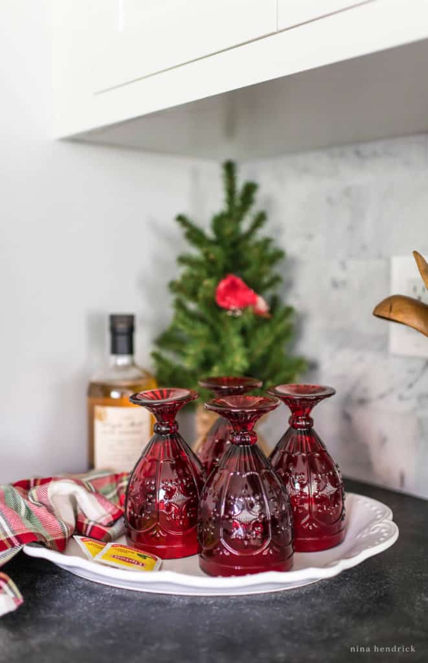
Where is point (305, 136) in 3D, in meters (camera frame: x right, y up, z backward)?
(0.14, 0.29, -1.02)

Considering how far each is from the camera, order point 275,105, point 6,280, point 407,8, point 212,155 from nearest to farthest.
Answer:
point 407,8 → point 275,105 → point 6,280 → point 212,155

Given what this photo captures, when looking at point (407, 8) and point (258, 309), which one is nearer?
point (407, 8)

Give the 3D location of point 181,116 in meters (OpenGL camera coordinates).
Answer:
(-0.04, 0.28, -0.88)

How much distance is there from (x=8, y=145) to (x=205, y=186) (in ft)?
1.31

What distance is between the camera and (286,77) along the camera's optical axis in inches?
27.0

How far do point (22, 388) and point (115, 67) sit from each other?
482 mm

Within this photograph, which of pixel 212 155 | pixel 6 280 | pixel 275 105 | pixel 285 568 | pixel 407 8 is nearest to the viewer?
pixel 407 8

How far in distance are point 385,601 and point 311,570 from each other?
0.09 metres

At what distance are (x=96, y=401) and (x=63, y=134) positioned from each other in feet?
1.34

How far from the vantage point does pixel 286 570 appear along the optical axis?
68 centimetres

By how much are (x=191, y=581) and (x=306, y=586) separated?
13 cm

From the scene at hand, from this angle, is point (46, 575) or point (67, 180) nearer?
point (46, 575)

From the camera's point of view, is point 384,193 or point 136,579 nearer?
point 136,579

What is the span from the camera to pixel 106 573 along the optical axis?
2.18 ft

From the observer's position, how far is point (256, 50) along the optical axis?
695mm

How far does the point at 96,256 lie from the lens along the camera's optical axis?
110 centimetres

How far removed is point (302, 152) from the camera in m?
1.14

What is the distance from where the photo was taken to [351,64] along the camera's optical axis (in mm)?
641

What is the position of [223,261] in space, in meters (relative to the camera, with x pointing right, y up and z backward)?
(0.01, 0.11, -1.10)

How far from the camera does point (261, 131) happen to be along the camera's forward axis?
0.99m

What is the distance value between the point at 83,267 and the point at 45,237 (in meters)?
0.08

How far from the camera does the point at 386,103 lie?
0.81 m
